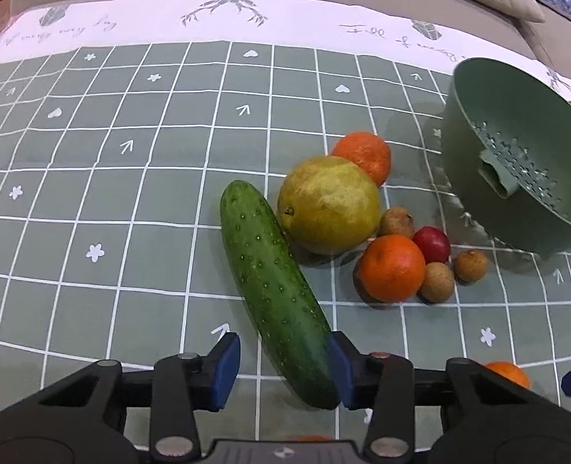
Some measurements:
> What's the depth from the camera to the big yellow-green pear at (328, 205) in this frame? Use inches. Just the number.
8.0
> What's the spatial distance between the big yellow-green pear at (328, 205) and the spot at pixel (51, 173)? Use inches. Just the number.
9.2
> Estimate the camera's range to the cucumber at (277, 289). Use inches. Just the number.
7.8
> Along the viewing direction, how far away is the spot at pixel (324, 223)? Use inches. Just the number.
8.1
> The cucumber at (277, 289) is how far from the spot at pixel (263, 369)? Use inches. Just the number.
2.1
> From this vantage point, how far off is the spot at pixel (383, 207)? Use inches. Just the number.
10.9
